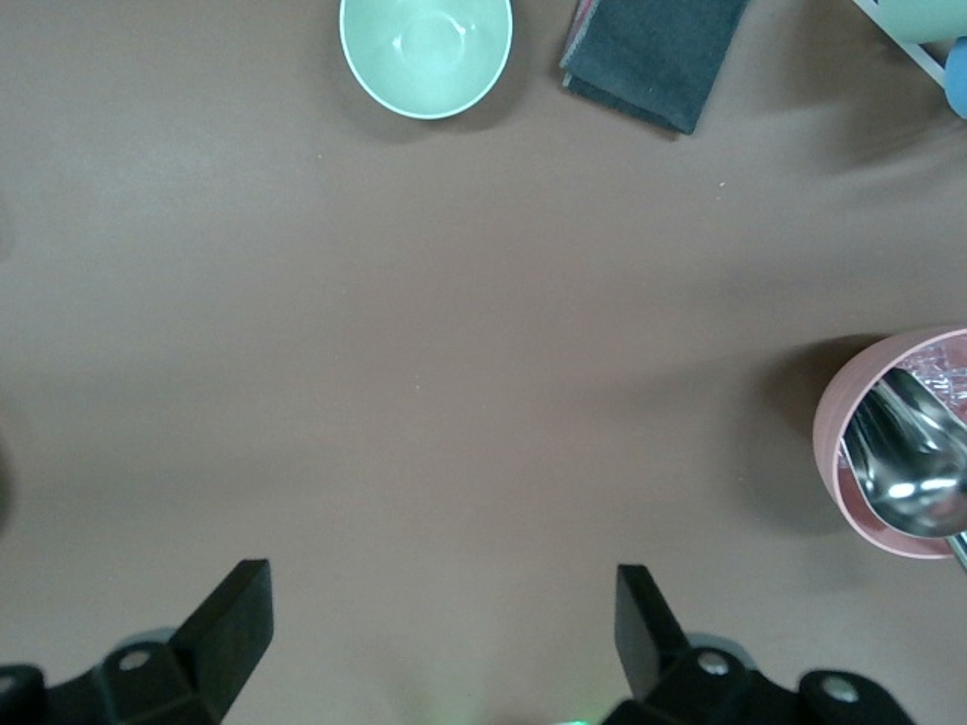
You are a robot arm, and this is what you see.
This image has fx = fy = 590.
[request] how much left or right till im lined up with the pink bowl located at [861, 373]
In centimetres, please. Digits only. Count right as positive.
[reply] 31.4
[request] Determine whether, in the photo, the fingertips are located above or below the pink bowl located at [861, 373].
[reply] below
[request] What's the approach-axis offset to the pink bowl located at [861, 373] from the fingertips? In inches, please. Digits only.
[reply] 11.9
